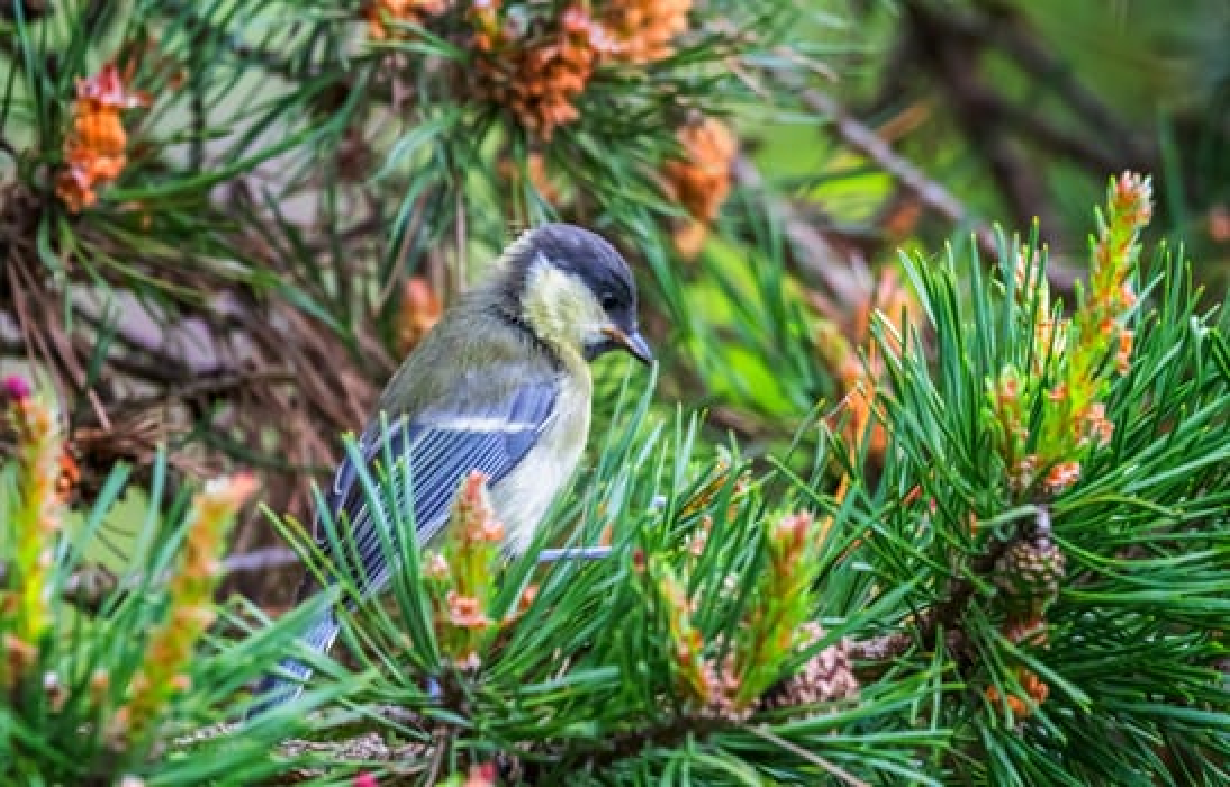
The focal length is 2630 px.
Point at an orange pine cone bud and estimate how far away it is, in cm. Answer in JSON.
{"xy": [95, 138], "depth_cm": 51.2}
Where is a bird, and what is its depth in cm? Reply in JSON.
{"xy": [484, 408], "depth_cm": 64.7}
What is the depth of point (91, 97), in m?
0.51
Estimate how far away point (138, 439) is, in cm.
52.8
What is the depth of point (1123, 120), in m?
0.76
